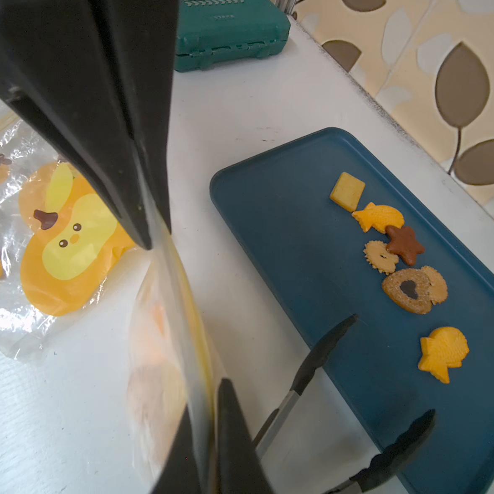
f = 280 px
For the orange cookie near <445, 348>, what's the left/right correction for the gripper (m)? Leave out the unit. Positive means right.
0.248

Would you say the blue tray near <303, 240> is left or right of the gripper?
right

The orange cookie near <445, 348>: how far in front of the fingers, along the direction the hand points (m)? Leave out the unit.
0.156

How far is the blue tray in front of your fingers, counting only the gripper's forward direction (m)? Leave out the unit.
0.245

